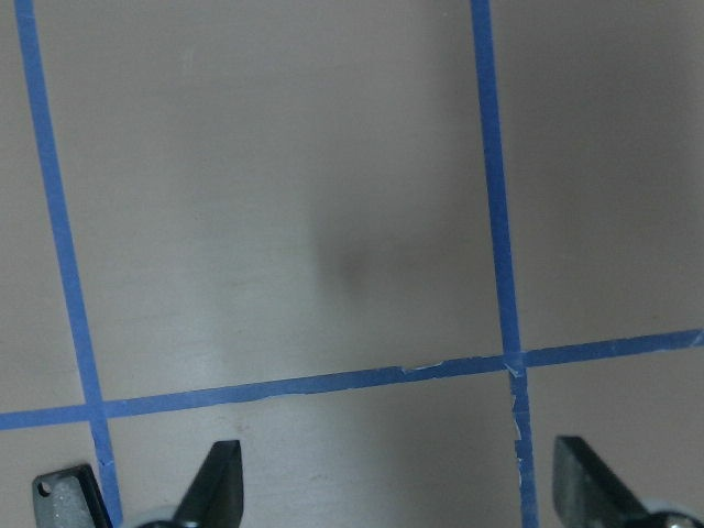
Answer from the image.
What's the depth of the point at (29, 457) in this frame (centimetres)? Answer in JSON.
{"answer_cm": 29.4}

What's the distance from my viewpoint to the point at (417, 375) (centimetres)? Answer in JSON.
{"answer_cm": 28.9}

How much distance separates the camera from the point at (686, 508) (centimetres)? Answer in JSON.
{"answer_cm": 29.7}

Checking: how far is the point at (267, 455) from my camera right now (centimetres)? Answer in JSON.
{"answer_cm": 29.4}

The point at (686, 508) from the point at (417, 375), distance (centimetres)? Answer in JSON.
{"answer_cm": 17.9}

